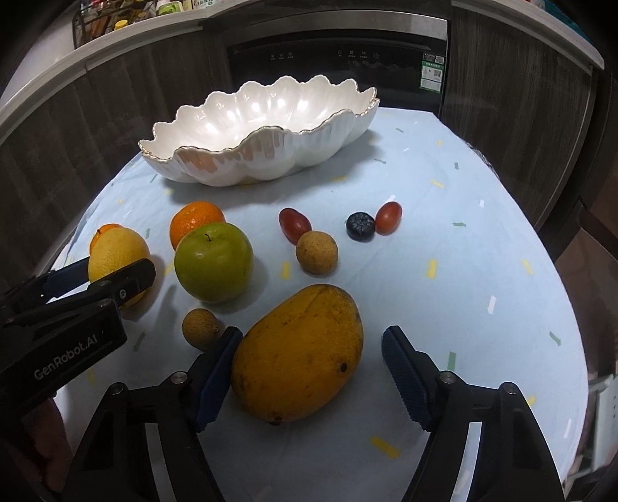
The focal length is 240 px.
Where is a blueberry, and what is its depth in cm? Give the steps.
Location: (360, 226)
Opposite edges: (346, 227), (375, 227)
Size in pixels = 375 - 346 = 29 px
Physical size ≈ 2.0 cm
Distance from the camera = focal length · physical size / size in pixels = 240 · 2.0 / 29 = 16.6 cm
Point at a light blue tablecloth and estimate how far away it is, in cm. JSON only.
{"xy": [463, 270], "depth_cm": 14.1}
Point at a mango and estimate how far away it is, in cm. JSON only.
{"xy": [299, 351], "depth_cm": 8.7}
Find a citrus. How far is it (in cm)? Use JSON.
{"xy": [115, 250], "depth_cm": 11.7}
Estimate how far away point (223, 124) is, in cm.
30.3
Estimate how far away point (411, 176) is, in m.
0.21
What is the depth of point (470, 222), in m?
0.17
